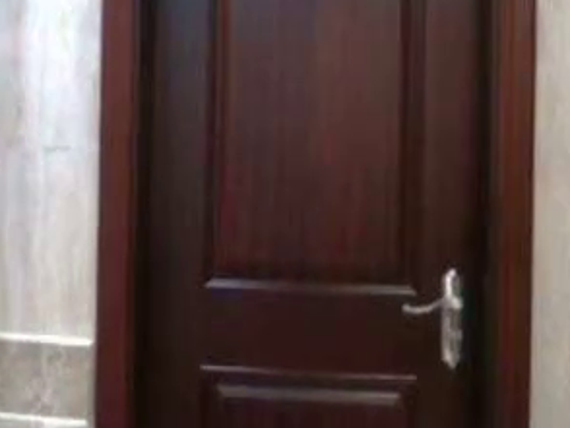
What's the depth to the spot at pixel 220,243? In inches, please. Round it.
The camera is 53 inches from the spot at pixel 220,243.
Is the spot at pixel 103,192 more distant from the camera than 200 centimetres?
No
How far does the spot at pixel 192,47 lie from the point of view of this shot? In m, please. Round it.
I'd say 1.37 metres.
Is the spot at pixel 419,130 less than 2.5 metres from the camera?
Yes
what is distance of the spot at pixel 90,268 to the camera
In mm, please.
1251 millimetres from the camera.
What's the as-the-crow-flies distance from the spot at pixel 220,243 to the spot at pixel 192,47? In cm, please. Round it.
It comes to 32 centimetres.
